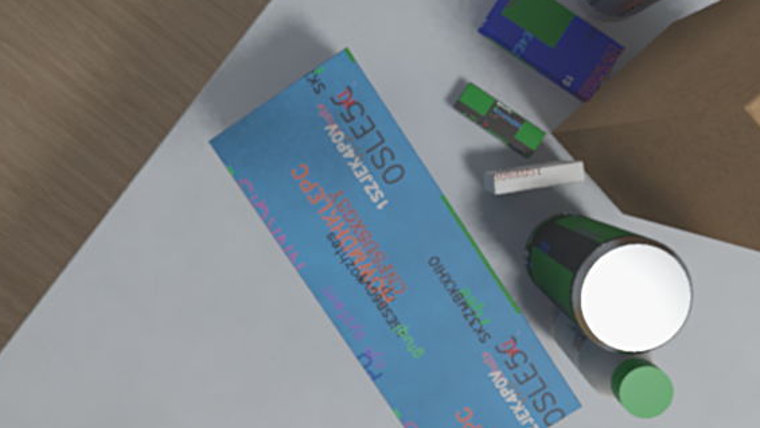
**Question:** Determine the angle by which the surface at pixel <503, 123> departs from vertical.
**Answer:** About 90 deg

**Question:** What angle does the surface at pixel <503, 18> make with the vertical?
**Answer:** About 90 deg

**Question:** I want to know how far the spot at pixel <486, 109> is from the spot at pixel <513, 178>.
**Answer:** About 58 millimetres

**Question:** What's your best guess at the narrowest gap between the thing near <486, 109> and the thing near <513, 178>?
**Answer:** About 6 millimetres

